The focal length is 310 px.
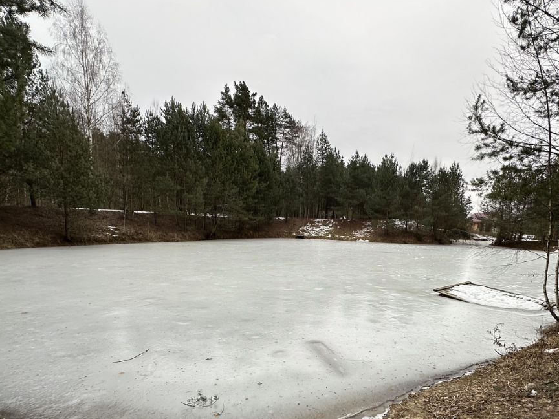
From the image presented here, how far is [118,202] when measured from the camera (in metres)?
19.1

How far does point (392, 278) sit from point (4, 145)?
1165 centimetres

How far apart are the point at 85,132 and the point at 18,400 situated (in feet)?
48.1

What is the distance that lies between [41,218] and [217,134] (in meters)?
9.01

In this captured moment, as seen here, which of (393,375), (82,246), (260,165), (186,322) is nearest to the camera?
(393,375)

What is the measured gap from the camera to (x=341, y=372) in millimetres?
2984

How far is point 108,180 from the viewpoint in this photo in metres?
15.2

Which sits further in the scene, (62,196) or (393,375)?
(62,196)

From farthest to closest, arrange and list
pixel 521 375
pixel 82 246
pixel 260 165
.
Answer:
pixel 260 165 → pixel 82 246 → pixel 521 375

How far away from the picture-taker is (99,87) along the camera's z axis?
15.3 m

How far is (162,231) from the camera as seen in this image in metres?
18.3

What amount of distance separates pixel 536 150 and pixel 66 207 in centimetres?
1579

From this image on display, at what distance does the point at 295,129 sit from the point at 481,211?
15810 mm

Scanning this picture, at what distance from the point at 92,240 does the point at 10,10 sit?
47.3 ft

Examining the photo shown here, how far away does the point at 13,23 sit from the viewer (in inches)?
113

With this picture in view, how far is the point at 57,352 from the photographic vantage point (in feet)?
11.7

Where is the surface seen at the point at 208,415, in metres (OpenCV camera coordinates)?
(-0.50, 1.53, 2.39)

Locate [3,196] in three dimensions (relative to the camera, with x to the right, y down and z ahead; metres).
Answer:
(-10.70, -0.55, 13.59)

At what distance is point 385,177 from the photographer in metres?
22.6

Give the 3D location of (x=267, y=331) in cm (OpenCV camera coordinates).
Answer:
(-11, 158, 407)

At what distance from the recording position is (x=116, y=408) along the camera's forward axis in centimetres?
254

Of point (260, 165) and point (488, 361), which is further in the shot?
point (260, 165)

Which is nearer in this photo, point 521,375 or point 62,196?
point 521,375
